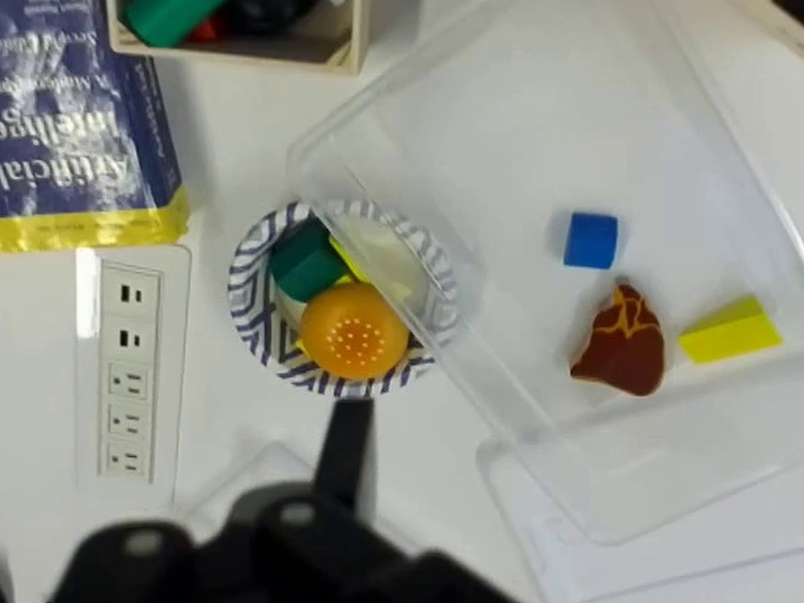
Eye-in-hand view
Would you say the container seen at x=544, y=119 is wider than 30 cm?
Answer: no
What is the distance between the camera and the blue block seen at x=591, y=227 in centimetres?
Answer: approximately 55.5 cm
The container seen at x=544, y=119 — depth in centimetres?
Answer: approximately 52.9 cm
